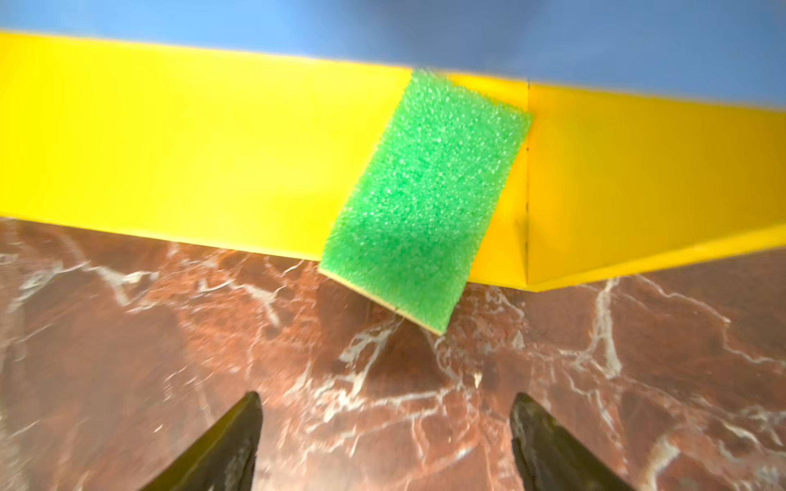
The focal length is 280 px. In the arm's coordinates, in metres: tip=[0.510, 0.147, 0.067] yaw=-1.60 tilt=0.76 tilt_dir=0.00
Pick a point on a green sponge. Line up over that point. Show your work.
Green sponge: at (410, 226)
Going straight down, the gripper lands at: (388, 381)
Error right in the image ≈ 0.011 m
Error up in the image ≈ 0.069 m
Image right, in the arm's axes = (cos(yaw), sin(yaw)) = (cos(-1.60), sin(-1.60)) = (-0.029, -1.000)
Image up, in the arm's axes = (-sin(yaw), cos(yaw)) = (1.000, -0.029)
Move = error right × image right + error up × image up = 0.011 × (-0.029, -1.000) + 0.069 × (1.000, -0.029) = (0.069, -0.013) m
Target = tip + move = (0.510, 0.147) + (0.069, -0.013) = (0.579, 0.134) m
Length of the move = √(0.069² + (-0.013)²) = 0.070 m
Lined up before moving (within 0.02 m)? 0.070 ≥ 0.02, so no
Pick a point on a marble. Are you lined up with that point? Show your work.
Marble: at (143, 328)
Going straight down, the gripper lands at: (388, 381)
Error right in the image ≈ -0.137 m
Error up in the image ≈ 0.024 m
Image right, in the arm's axes = (cos(yaw), sin(yaw)) = (cos(-1.60), sin(-1.60)) = (-0.029, -1.000)
Image up, in the arm's axes = (-sin(yaw), cos(yaw)) = (1.000, -0.029)
Move = error right × image right + error up × image up = -0.137 × (-0.029, -1.000) + 0.024 × (1.000, -0.029) = (0.028, 0.136) m
Target = tip + move = (0.510, 0.147) + (0.028, 0.136) = (0.538, 0.283) m
Length of the move = √(0.028² + 0.136²) = 0.139 m
Lined up (within 0.02 m)? 0.139 ≥ 0.02, so no
